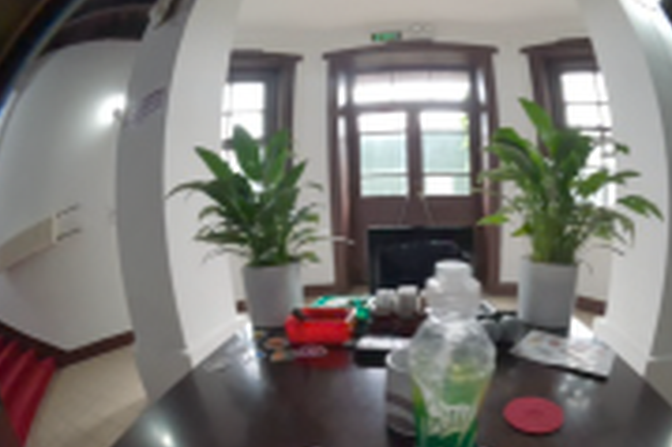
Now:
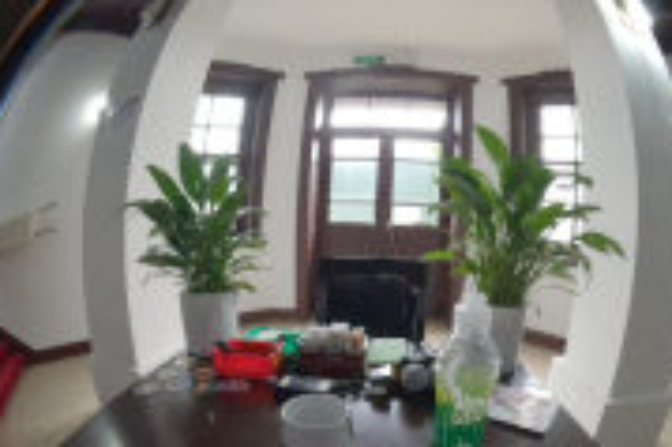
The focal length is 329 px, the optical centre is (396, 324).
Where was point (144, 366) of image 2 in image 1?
[194, 348]
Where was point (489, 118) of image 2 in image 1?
[514, 87]
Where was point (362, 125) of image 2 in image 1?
[386, 100]
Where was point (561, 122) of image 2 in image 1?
[583, 88]
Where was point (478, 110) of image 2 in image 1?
[501, 80]
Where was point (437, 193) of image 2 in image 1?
[467, 162]
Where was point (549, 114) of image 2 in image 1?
[571, 81]
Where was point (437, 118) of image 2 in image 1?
[460, 89]
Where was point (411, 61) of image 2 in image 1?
[428, 35]
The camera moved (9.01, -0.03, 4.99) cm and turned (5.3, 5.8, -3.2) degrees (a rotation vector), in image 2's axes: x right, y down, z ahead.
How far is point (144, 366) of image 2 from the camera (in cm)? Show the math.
Same point in image 1: (194, 348)
Lens distortion: too large to triangulate
Depth ≈ 117.2 cm
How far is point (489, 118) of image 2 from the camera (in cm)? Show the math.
Same point in image 1: (514, 87)
Lens distortion: too large to triangulate
Depth ≈ 297.5 cm
